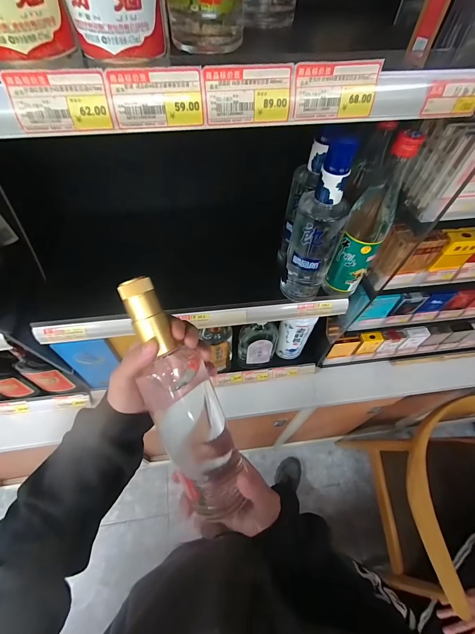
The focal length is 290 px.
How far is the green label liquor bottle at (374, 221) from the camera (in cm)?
42.8
